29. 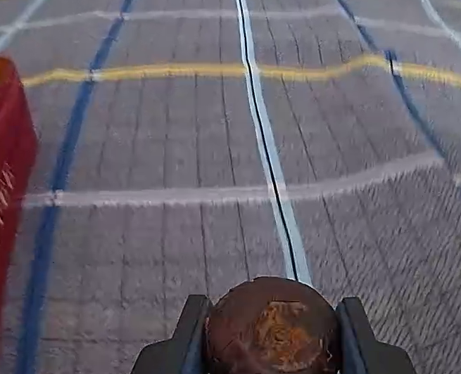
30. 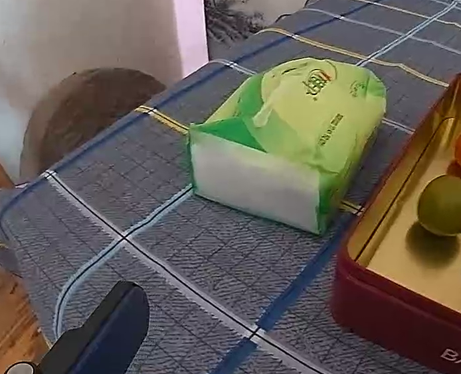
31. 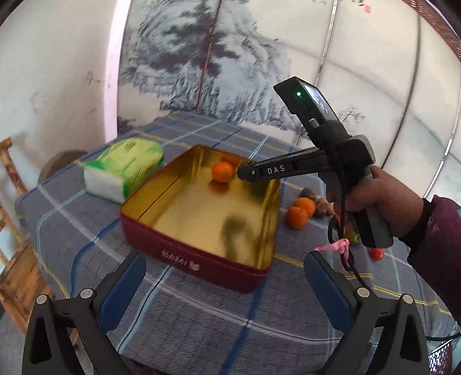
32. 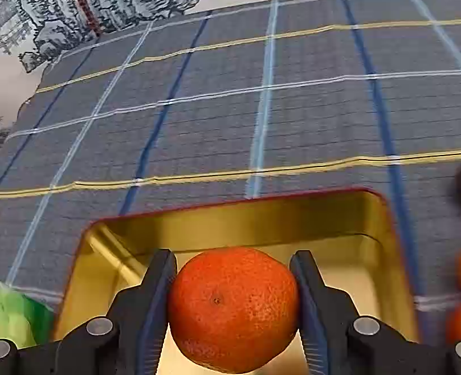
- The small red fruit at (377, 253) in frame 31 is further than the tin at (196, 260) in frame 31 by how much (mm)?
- 87 mm.
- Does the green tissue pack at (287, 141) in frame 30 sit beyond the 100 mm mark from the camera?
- Yep.
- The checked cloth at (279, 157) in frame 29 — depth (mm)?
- 217 mm.
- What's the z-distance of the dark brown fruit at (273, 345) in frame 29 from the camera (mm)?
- 101 mm.
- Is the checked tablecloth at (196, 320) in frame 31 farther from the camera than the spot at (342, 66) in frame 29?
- Nope.
